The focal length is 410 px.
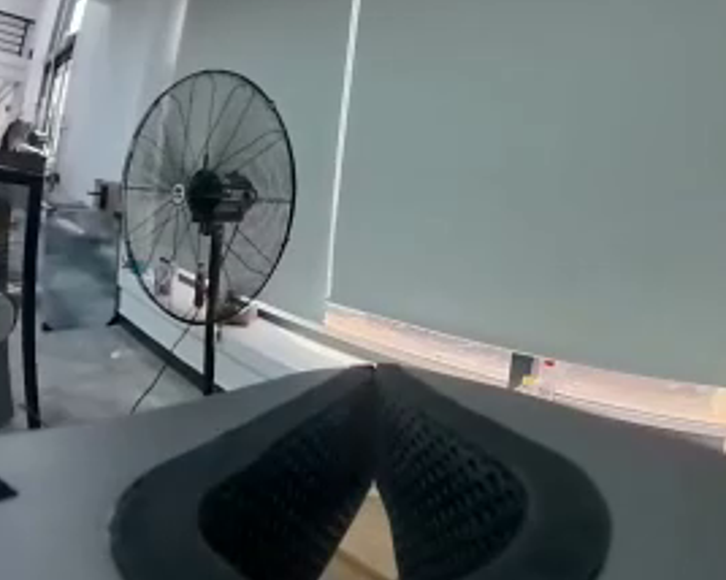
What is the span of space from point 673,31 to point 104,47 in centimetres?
421.6

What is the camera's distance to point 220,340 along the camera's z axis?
6.534 feet

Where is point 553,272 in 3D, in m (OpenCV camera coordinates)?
(0.596, -0.034, 1.225)

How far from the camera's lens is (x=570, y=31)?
1036mm

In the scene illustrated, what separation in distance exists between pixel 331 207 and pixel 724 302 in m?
1.457

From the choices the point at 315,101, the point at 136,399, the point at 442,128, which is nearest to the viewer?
the point at 442,128

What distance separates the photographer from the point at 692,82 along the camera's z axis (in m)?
0.867

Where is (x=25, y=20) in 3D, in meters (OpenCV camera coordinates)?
(-5.716, -3.936, 4.621)

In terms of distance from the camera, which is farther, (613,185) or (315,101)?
(315,101)

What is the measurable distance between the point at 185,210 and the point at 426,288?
0.878 metres

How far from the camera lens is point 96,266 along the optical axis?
8.491 feet

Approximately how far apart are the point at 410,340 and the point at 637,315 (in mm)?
884

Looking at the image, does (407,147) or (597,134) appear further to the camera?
(407,147)

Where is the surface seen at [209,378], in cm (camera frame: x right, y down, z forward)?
(-51.7, 31.5, 140.8)

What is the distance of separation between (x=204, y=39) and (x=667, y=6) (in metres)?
2.600

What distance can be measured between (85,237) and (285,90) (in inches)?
68.77

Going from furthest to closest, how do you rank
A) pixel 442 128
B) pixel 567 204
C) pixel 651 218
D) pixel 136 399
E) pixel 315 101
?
1. pixel 136 399
2. pixel 315 101
3. pixel 442 128
4. pixel 567 204
5. pixel 651 218

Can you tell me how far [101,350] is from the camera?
2.378m

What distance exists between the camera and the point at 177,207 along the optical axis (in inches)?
48.93

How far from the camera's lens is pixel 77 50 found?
3.488m

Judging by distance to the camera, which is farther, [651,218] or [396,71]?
[396,71]

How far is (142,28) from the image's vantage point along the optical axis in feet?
8.088

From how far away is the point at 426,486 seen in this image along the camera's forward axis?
99 mm
